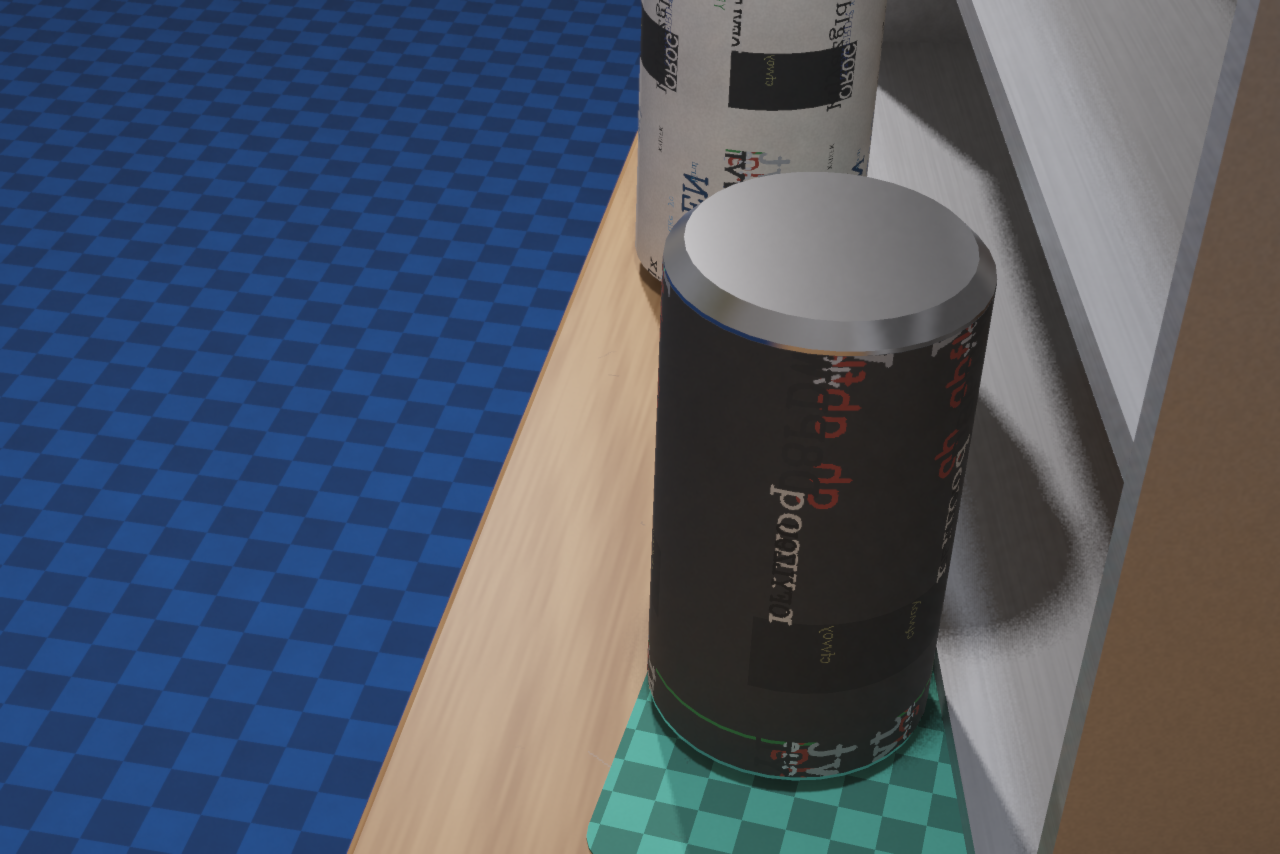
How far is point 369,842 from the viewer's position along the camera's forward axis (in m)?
0.383

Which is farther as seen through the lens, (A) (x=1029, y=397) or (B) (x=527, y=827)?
(A) (x=1029, y=397)

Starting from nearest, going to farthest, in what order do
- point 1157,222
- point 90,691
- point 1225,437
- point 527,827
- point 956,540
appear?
point 1225,437 < point 1157,222 < point 527,827 < point 956,540 < point 90,691

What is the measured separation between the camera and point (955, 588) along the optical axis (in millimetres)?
443

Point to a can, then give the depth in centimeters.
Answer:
(809, 466), 34.3 centimeters

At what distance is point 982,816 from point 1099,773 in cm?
9.2

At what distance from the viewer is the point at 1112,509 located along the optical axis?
0.470 meters

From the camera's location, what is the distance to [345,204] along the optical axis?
228.5 centimetres

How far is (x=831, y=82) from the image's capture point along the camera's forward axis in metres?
0.510

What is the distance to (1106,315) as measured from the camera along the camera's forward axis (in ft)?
0.966

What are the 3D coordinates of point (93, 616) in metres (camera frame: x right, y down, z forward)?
(-0.506, 0.175, 1.649)

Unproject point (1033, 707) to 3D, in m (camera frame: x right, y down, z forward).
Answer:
(0.091, 0.065, 0.410)

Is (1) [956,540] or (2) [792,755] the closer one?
(2) [792,755]

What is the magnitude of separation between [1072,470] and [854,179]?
14.7 cm

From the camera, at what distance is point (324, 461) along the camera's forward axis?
184.8cm

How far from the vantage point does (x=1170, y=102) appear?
14.19 inches

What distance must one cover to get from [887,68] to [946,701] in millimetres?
343

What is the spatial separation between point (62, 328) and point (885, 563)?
1826 millimetres
